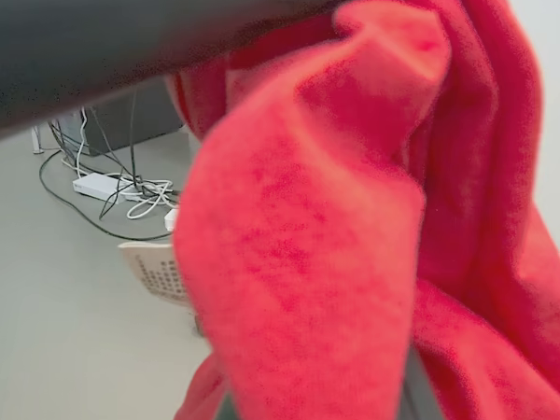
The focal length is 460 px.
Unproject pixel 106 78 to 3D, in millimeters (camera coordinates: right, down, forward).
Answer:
(-25, -19, 70)

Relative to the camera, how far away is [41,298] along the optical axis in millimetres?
1071

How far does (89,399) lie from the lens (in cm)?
78.7

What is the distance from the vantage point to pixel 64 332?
95.4 centimetres

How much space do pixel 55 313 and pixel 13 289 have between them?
168 millimetres

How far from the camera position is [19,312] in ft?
3.364

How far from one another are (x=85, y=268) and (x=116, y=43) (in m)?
1.203

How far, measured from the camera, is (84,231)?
1351mm

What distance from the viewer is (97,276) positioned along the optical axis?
113.6cm

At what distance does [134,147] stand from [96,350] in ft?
4.342

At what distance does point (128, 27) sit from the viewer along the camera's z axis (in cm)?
6.8

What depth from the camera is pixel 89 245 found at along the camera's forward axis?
1.278m

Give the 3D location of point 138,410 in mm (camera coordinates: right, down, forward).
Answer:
(-229, 325, 758)

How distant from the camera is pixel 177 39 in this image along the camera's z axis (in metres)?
0.071

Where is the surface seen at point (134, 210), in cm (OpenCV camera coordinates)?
(-43.6, 0.4, 144.5)

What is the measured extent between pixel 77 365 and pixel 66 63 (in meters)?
0.918

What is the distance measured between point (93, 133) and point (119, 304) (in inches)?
42.31
